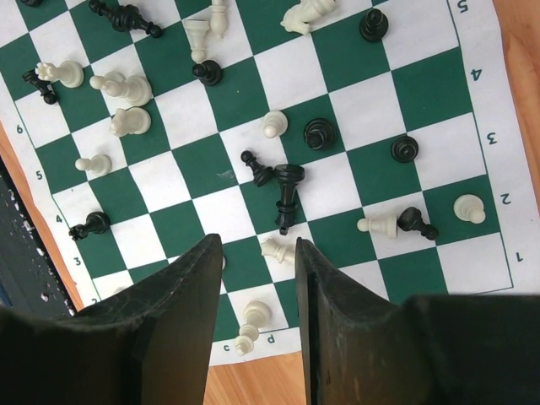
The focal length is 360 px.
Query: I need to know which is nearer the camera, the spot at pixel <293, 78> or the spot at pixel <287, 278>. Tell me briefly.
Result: The nearer one is the spot at pixel <293, 78>.
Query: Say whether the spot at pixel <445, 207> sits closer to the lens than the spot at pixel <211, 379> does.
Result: yes
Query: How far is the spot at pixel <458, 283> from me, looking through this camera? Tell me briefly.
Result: It's 0.229 m away.
